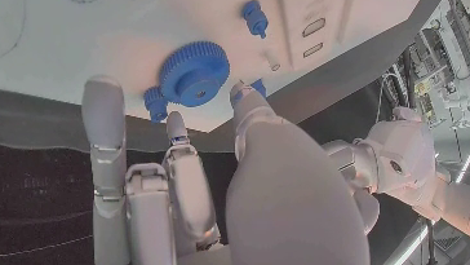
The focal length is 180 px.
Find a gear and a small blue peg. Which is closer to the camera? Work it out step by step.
Gear: pixel (193, 71), depth ~ 13.0 cm
Small blue peg: pixel (257, 17), depth ~ 10.4 cm
Comparison: 10.4 < 13.0
Closer to the camera: small blue peg
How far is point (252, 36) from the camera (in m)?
0.138
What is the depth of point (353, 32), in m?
0.161
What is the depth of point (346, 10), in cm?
12.5
